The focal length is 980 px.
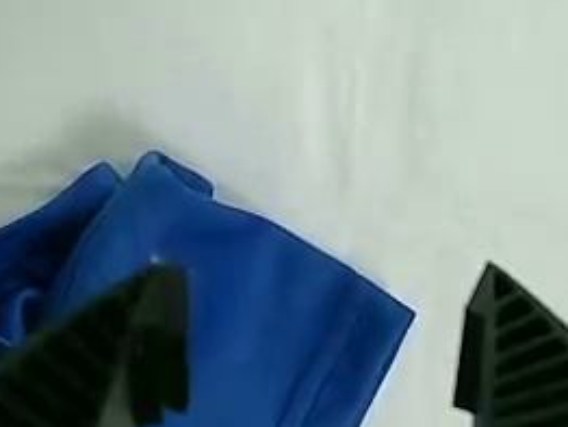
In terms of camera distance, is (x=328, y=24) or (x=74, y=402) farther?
(x=328, y=24)

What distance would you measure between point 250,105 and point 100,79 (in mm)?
43

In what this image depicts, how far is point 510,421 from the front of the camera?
10.0cm

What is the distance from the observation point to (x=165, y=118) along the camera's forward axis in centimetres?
26.8

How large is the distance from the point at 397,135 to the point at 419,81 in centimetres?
1.5

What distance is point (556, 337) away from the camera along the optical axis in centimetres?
11.3

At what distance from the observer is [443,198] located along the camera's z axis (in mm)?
265

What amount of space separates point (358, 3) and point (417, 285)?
3.05 inches

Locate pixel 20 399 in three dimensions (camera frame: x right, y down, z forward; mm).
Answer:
(-28, 20, 103)

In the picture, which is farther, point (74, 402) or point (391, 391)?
point (391, 391)

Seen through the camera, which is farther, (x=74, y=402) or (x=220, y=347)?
(x=220, y=347)

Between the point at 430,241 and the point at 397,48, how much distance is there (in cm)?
5.2

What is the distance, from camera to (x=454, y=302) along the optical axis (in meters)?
0.27

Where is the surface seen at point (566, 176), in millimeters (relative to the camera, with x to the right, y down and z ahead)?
(74, -10, 261)

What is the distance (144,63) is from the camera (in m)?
0.27

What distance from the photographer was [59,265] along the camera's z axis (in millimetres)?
255

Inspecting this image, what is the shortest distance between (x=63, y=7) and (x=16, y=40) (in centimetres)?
1.7

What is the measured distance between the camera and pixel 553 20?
10.09 inches

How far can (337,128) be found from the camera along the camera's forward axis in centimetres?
26.4

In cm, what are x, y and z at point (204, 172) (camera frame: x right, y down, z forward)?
(-2.2, -1.1, 26.9)
